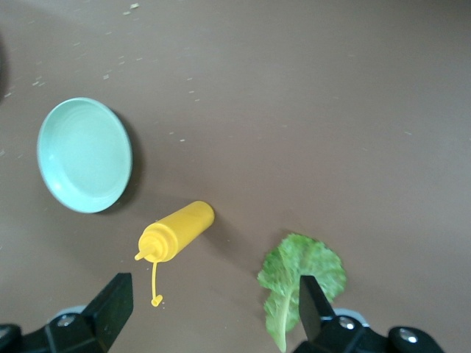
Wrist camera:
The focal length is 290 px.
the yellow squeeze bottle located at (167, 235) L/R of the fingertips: left
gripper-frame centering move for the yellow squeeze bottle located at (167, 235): left by 0.068 meters; down by 0.026 meters
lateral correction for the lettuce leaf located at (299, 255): right by 0.103 meters
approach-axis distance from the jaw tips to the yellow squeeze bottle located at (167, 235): 0.162 meters
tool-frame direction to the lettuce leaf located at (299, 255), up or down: down
